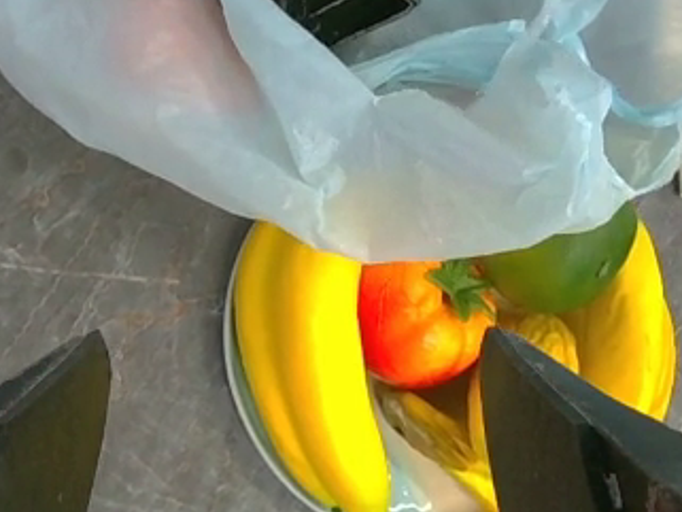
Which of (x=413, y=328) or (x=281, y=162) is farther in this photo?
(x=413, y=328)

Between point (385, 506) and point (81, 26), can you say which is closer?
point (81, 26)

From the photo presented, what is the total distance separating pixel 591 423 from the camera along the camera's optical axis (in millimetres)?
99

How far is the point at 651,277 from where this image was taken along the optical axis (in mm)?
412

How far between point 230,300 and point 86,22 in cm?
14.9

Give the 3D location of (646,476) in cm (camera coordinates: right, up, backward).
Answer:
(3.0, -2.2, -8.3)

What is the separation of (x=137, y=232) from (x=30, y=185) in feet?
0.18

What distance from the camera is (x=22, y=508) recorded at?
3.97 inches

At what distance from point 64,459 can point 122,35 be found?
222 millimetres

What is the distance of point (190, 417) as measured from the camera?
1.315 ft

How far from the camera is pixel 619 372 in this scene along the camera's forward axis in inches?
16.02

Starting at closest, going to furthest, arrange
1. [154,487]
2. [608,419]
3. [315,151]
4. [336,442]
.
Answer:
[608,419]
[315,151]
[336,442]
[154,487]

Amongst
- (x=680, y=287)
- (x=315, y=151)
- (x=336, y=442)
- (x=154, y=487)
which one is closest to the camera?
(x=315, y=151)

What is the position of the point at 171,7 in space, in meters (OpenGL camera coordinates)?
(-0.064, 0.094, -0.310)

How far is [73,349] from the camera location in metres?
0.13

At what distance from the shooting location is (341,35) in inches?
14.19

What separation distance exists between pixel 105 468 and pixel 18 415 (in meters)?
0.30

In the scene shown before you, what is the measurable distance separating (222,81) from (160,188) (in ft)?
0.39

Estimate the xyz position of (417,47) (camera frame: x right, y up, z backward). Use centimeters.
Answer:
(2.9, 8.0, -32.2)

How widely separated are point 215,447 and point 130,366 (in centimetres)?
5.7

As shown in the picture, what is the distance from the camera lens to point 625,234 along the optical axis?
383 mm

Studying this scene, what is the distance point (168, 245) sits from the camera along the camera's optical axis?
1.339ft

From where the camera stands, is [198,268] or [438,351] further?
[198,268]
